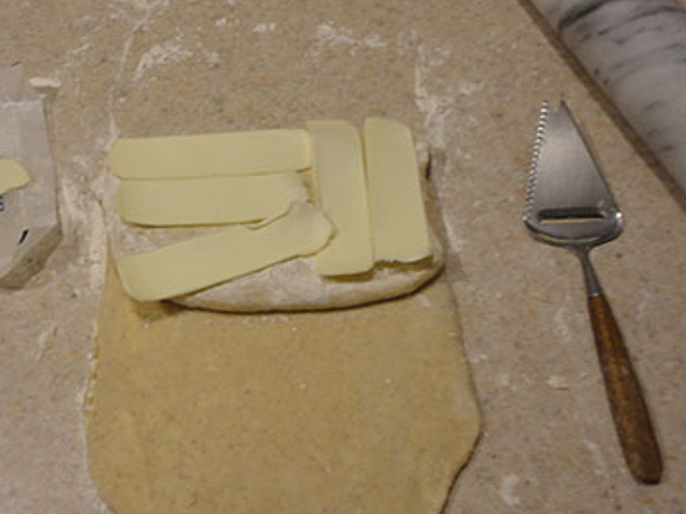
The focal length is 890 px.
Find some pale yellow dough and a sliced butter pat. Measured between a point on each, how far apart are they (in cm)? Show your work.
Pale yellow dough: at (281, 433), depth ≈ 50.2 cm
Sliced butter pat: at (223, 256), depth ≈ 52.0 cm
Offset across the image ≈ 10.5 cm
Depth offset = 52.0 - 50.2 = 1.8 cm
Straight-line distance = √(offset across the image² + depth offset²) = √(10.5² + 1.8²) = 10.7 cm
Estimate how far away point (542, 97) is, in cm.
60.5
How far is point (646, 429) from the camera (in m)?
0.491
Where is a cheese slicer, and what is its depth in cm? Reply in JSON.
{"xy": [578, 230], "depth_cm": 55.0}
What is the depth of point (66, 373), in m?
0.545
